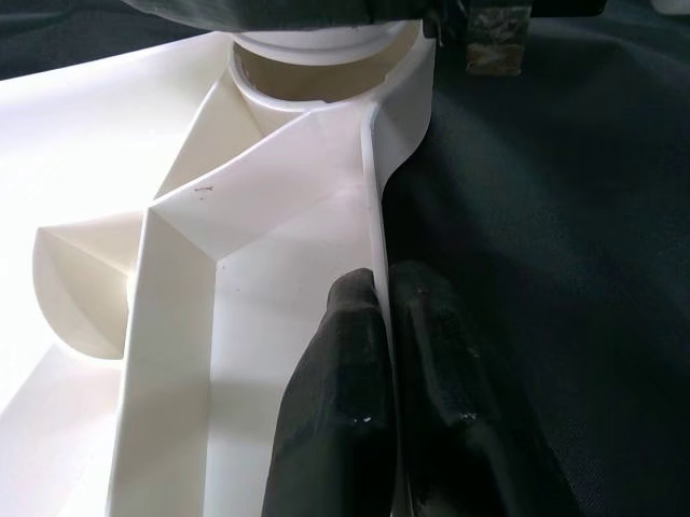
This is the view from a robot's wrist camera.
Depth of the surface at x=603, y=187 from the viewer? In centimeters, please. I'd estimate 15.1 cm.
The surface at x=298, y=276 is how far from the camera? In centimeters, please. Roughly 14.8 cm from the viewpoint.
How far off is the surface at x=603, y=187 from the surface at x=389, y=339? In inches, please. Somewhere around 4.7 in.
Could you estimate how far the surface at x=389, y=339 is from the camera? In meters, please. I'd estimate 0.073 m.
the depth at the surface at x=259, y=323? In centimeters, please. 14.5 cm, roughly.
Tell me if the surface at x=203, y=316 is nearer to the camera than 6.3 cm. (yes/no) No.
